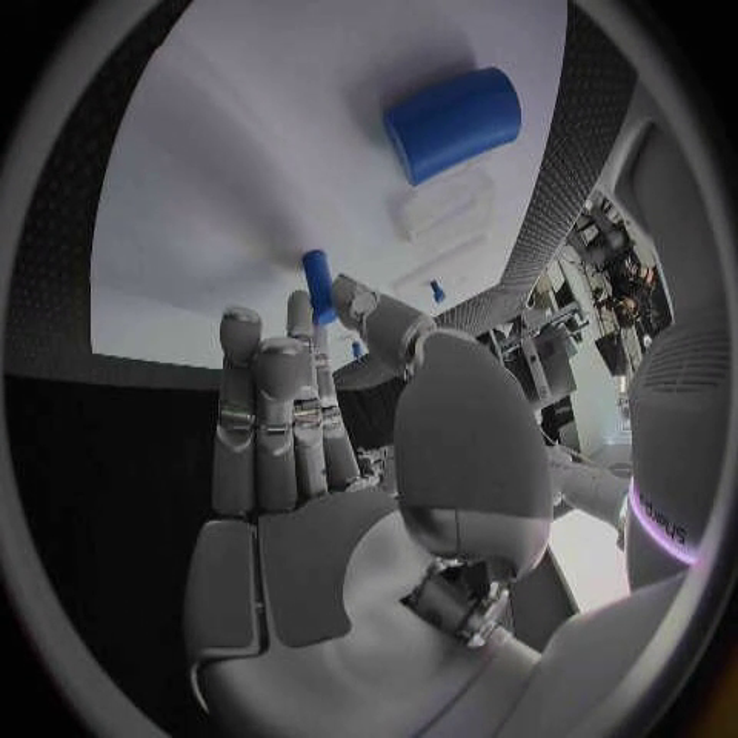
Operator: quick q: the small blue peg @ (319, 283) farther from cam than point (365, 279)?
1) No
2) Yes
Robot: 1
Operator: quick q: point (285, 211) farther from cam than point (280, 169)?
1) Yes
2) No
Robot: 1
Operator: quick q: point (409, 285) farther from cam than point (242, 477)?
1) Yes
2) No
Robot: 1
Operator: quick q: point (294, 212) farther from cam than point (362, 137)?
1) Yes
2) No
Robot: 1
